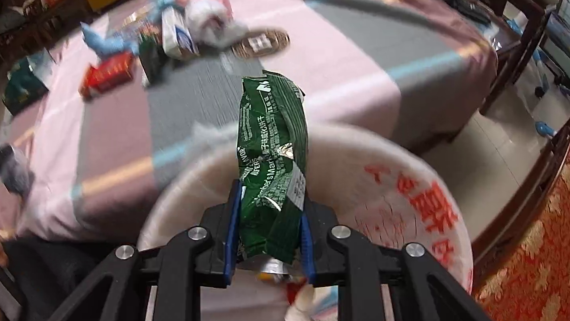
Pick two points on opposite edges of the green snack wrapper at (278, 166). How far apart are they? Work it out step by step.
True size: about 3.3 cm
Opposite edges: (238, 165), (305, 168)
Size in the image = sqrt((305 - 238)^2 + (168 - 165)^2) = 67 px
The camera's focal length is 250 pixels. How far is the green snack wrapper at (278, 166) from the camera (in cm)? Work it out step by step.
Distance = focal length * true size / size in the image = 250 * 3.3 / 67 = 12.3 cm
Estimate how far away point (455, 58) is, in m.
0.283
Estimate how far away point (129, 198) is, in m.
0.217
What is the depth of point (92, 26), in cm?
50.4
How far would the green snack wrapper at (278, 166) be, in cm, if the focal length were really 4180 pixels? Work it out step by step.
Distance = focal length * true size / size in the image = 4180 * 3.3 / 67 = 205.9 cm
